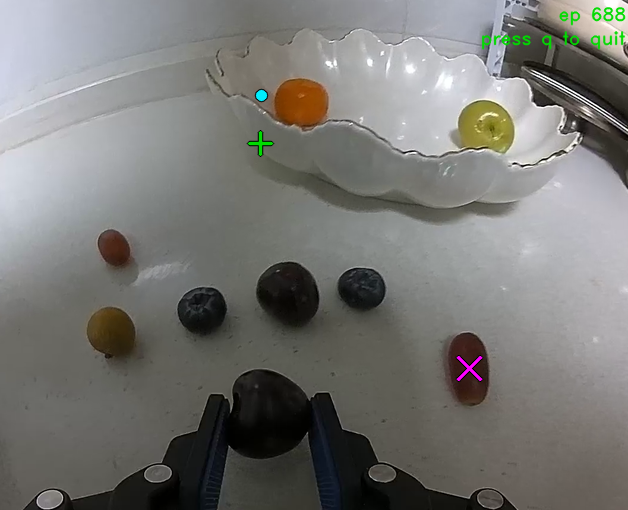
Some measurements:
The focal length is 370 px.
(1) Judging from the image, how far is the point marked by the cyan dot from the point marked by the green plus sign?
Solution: 10.2 cm
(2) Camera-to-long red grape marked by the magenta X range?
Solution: 13.7 cm
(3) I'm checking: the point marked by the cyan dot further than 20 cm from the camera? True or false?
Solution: true
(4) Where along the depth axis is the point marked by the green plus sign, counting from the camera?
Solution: 21.2 cm
